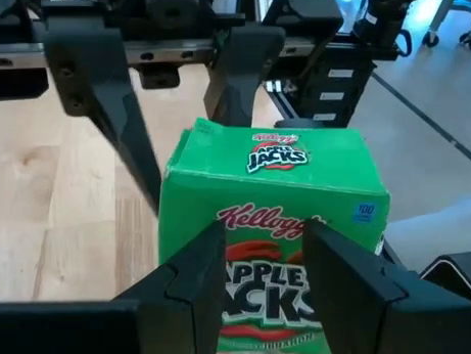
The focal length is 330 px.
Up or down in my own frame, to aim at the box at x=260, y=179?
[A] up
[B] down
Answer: A
